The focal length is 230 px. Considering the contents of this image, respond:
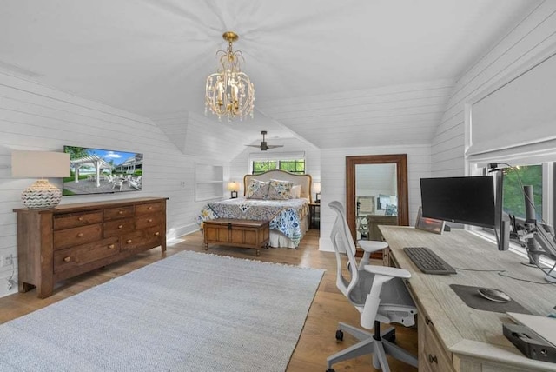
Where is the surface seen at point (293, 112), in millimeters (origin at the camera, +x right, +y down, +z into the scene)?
(214, -1032, 3232)

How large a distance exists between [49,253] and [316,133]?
349 centimetres

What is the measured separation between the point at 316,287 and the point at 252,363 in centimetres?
120

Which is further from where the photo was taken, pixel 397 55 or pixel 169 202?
pixel 169 202

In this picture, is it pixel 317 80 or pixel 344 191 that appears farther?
pixel 344 191

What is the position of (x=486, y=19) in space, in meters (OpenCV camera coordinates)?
(1.40, -1.11, 1.54)

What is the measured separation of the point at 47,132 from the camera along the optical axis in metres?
2.70

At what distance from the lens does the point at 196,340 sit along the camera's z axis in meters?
1.74

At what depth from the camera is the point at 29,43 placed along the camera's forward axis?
1.92 metres

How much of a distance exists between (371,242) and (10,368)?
8.50 feet

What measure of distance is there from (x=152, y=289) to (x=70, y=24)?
8.04 ft

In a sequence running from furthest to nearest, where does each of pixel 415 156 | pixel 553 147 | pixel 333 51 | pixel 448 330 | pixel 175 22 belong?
1. pixel 415 156
2. pixel 333 51
3. pixel 175 22
4. pixel 553 147
5. pixel 448 330

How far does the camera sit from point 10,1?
1.49m

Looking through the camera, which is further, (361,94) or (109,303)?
(361,94)

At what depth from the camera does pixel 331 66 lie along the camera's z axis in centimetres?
223

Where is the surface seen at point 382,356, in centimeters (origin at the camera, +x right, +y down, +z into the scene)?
(64, 105, 141)

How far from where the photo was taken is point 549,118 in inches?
50.2

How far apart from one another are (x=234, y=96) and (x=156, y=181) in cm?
303

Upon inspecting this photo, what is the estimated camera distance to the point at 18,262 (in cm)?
250

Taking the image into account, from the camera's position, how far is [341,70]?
2.30m

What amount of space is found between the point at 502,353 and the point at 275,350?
4.50 ft

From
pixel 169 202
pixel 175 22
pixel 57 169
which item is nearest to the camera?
pixel 175 22

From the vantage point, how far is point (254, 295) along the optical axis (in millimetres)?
2383
